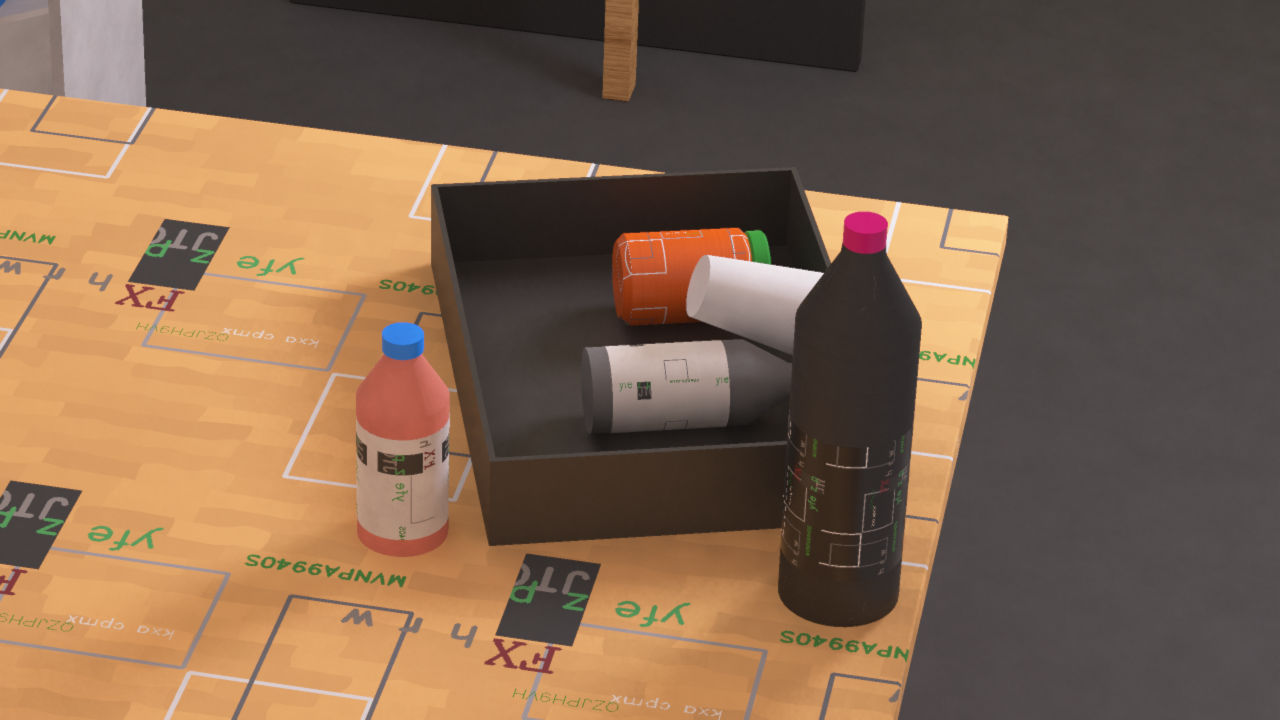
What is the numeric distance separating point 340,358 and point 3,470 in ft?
0.965

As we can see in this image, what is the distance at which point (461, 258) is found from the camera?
10.494 feet

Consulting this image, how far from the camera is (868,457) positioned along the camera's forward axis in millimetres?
2723

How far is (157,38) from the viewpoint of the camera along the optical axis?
4.909 metres

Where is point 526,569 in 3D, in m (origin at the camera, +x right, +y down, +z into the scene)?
(-0.083, 0.152, 2.848)

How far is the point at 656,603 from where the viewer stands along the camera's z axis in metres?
2.818

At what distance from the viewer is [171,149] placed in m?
3.345

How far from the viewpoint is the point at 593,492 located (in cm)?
285.9

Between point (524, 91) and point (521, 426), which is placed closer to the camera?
point (521, 426)

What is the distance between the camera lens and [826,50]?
4.883m

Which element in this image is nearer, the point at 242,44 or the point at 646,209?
the point at 646,209

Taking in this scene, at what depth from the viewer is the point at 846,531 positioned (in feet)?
9.041

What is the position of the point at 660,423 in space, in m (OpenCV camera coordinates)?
(0.016, 0.048, 2.973)

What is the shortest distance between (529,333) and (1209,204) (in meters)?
1.724

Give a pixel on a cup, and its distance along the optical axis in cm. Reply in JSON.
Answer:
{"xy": [749, 298], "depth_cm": 297.7}

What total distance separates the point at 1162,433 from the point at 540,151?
2.933 ft

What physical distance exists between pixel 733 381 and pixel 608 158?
5.735 feet

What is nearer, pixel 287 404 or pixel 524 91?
pixel 287 404
